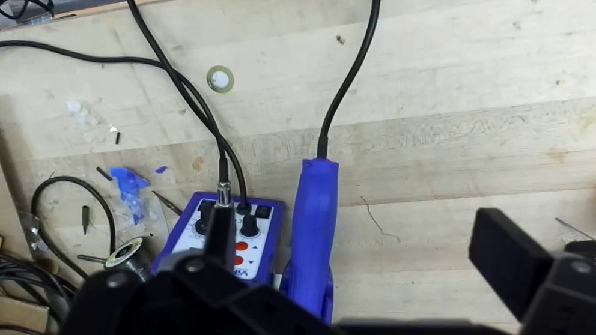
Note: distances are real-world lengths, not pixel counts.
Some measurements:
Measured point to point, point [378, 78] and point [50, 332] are 0.53 m apart.
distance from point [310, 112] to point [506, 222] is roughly 0.29 m
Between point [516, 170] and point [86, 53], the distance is 0.43 m.
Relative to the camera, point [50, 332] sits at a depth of 0.57 m.
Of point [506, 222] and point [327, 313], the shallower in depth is point [506, 222].
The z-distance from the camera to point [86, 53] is 0.42 m.
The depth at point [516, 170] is 0.43 m.
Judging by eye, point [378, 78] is 0.40 m from the camera.
